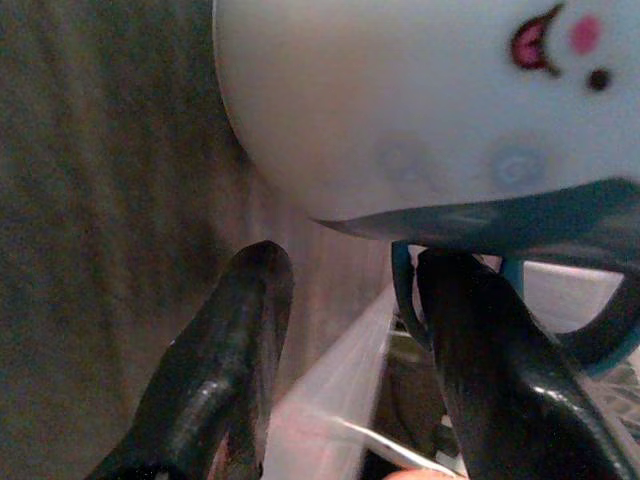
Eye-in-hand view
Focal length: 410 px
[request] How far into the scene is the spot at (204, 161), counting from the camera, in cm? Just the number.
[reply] 9.4
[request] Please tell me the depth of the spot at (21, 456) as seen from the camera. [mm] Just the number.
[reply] 77
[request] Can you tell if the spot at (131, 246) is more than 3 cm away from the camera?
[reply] yes
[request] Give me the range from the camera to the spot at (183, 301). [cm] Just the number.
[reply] 9.9
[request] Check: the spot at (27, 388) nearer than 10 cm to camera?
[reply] yes
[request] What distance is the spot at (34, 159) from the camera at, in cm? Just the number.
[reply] 6.6
